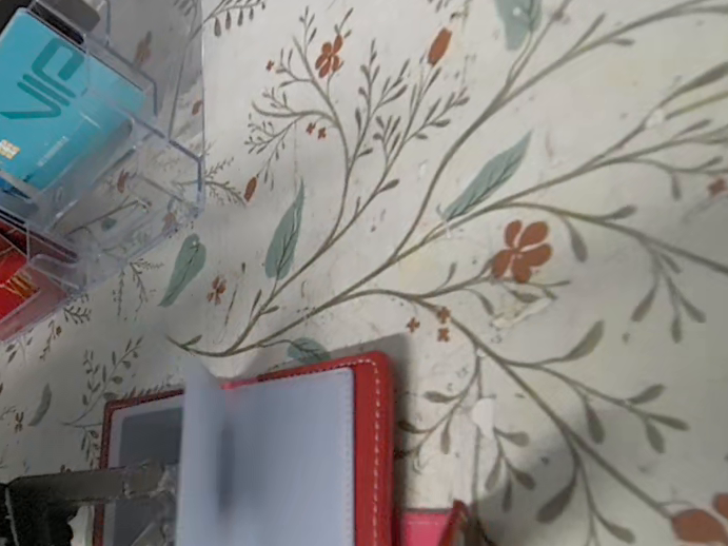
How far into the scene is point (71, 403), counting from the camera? About 32.8 cm
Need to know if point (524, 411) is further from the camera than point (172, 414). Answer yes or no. No
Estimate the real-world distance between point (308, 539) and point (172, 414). About 8.5 cm
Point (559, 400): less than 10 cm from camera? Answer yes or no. No
